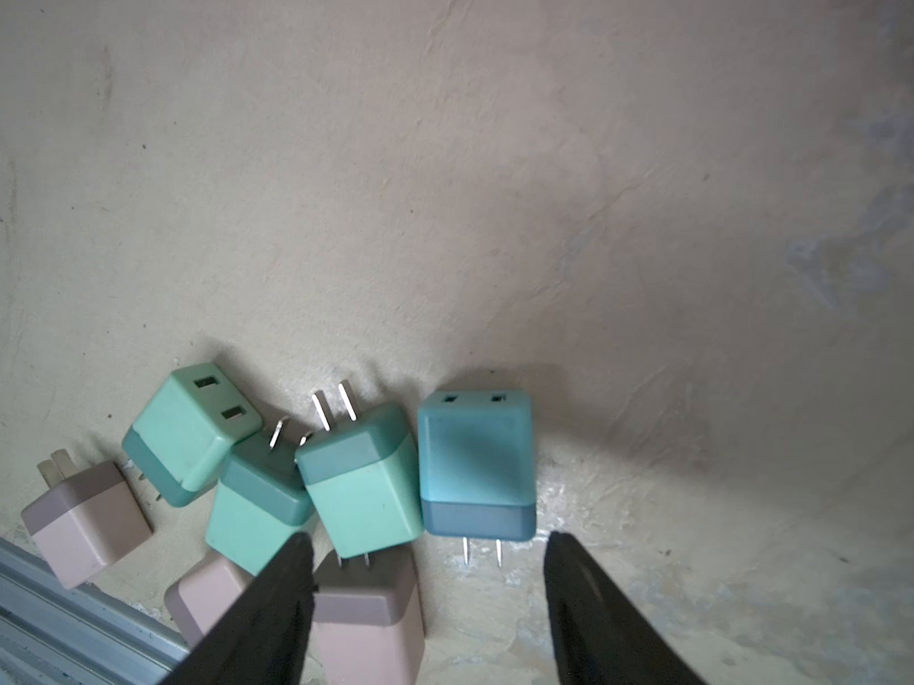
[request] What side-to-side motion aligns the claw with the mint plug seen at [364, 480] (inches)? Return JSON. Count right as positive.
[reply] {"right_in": -1.0}
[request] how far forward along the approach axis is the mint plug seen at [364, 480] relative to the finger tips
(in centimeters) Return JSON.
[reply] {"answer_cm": 4.5}
